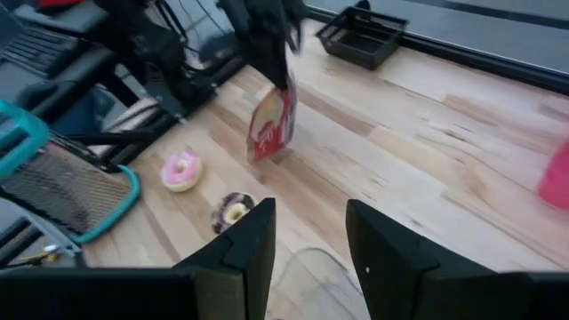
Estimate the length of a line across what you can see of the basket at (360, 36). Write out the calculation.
Physical span: about 15.7 cm
Edge pixels: (329, 22), (396, 48)
Apparent span = sqrt((396 - 329)^2 + (48 - 22)^2) = 72 px
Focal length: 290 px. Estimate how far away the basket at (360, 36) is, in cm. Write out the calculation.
Distance from the camera = focal length * physical span / apparent span = 290 * 15.7 / 72 = 63.2 cm
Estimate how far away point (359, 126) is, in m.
0.511
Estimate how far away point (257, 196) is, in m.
0.493
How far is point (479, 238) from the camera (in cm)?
36.1
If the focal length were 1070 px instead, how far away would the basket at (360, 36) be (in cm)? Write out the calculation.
Distance from the camera = focal length * physical span / apparent span = 1070 * 15.7 / 72 = 233.3 cm
